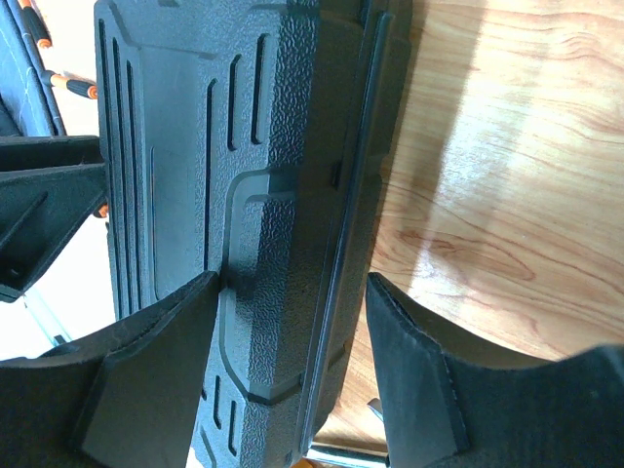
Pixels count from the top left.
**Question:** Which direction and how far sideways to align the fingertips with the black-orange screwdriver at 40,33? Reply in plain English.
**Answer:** Compared with the fingertips, the black-orange screwdriver at 40,33 sits off to the side by 271 mm left.

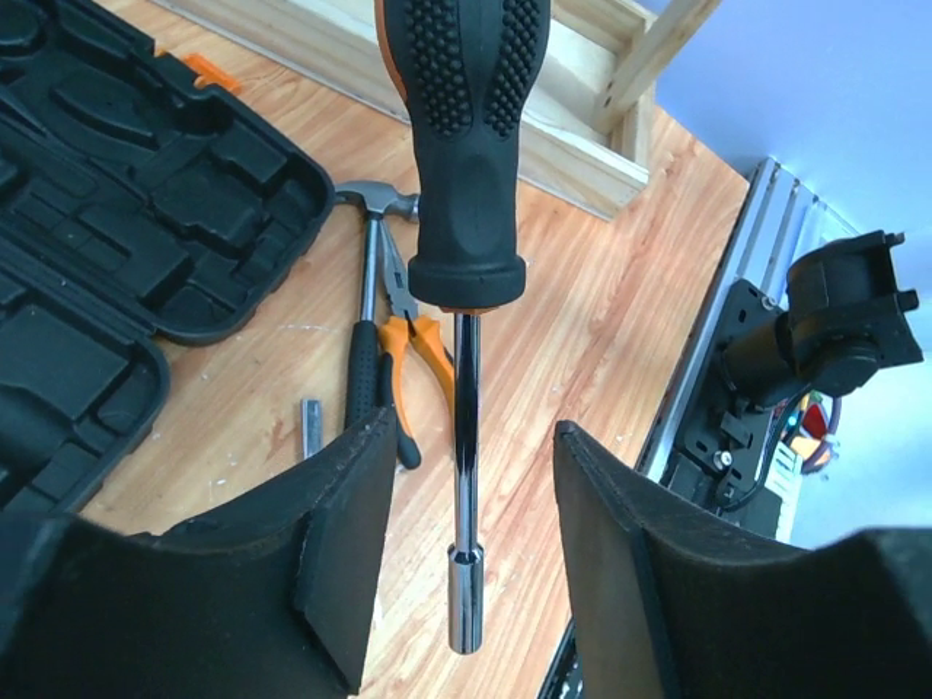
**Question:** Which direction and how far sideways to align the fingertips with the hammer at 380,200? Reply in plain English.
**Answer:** Compared with the fingertips, the hammer at 380,200 sits off to the side by 68 mm left.

